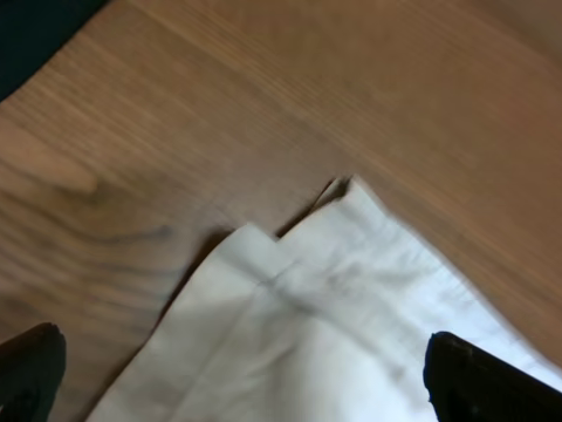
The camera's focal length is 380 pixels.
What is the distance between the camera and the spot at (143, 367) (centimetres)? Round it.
16cm
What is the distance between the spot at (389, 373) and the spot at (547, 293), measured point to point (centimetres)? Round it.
12cm
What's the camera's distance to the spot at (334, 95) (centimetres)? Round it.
22cm
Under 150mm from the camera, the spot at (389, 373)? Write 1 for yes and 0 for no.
0
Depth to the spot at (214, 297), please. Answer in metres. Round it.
0.18m
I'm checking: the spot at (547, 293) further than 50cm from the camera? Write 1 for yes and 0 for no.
0
